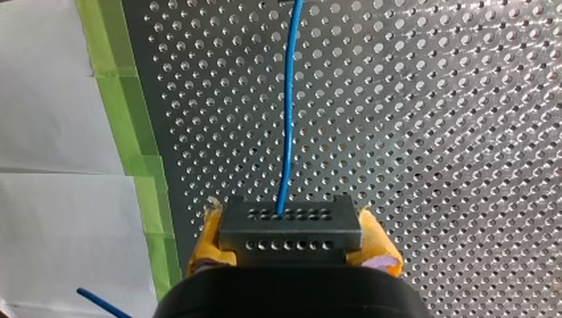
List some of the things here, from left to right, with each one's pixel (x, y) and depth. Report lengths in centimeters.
white paper sheet: [53, 117]; 47.3 cm
white paper sheet: [60, 235]; 55.8 cm
green tape: [104, 23]; 41.8 cm

